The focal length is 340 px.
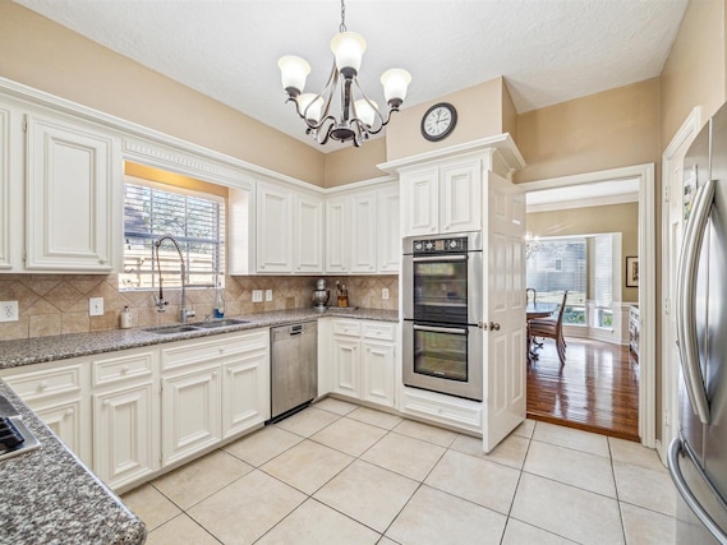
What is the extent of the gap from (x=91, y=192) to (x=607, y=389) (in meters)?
5.00

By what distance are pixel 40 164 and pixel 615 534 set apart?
11.8 feet

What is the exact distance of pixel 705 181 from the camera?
1041 mm

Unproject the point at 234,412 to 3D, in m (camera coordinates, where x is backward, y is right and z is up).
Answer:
(-2.54, -0.99, -1.07)

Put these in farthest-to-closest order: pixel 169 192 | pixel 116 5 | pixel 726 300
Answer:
pixel 169 192 > pixel 116 5 > pixel 726 300

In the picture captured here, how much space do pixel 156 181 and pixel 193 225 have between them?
46cm

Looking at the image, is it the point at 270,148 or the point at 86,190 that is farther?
the point at 270,148

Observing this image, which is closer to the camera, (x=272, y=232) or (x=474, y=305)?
(x=474, y=305)

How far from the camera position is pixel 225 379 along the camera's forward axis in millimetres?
2483

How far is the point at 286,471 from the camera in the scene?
2.24 m

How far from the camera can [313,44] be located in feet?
7.47

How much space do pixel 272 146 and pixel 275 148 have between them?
4 cm

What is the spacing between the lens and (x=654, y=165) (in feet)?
8.67

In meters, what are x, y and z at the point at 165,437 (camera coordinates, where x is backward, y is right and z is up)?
(-2.11, -1.26, -1.04)

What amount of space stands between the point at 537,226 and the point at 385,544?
6.99m

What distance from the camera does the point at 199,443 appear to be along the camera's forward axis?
2307 millimetres

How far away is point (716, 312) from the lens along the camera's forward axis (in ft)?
3.05

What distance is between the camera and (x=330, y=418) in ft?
10.1

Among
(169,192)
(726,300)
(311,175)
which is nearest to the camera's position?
(726,300)

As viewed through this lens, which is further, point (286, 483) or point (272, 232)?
point (272, 232)

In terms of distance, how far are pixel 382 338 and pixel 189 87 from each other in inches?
107

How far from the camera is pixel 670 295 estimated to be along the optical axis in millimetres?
2442

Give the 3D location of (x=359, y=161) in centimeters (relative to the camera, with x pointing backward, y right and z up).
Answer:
(-395, -6, 129)
